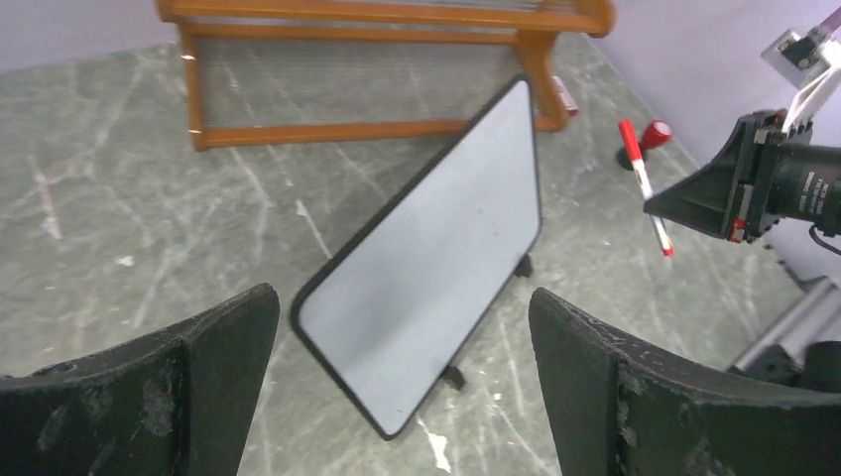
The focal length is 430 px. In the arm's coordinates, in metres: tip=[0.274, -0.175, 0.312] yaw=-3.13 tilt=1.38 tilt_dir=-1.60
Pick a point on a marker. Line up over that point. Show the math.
Marker: at (660, 225)
Where the gripper would land: (349, 381)
Gap right in the image: about 0.298 m
Gap up in the image: about 0.166 m
Image right, in the arm's axes = (cos(yaw), sin(yaw)) = (cos(-3.13), sin(-3.13)) = (-1.000, -0.012)
Image up, in the arm's axes = (-sin(yaw), cos(yaw)) = (0.012, -1.000)
Move = gap right * image right + gap up * image up = 0.298 * (-1.000, -0.012) + 0.166 * (0.012, -1.000) = (-0.296, -0.170) m
Target = tip + move = (0.274, -0.175) + (-0.296, -0.170) = (-0.022, -0.345) m
Distance to move = sqrt((-0.296)^2 + (-0.170)^2) = 0.341 m
Lined up before moving (within 0.02 m)? 0.341 >= 0.02, so no
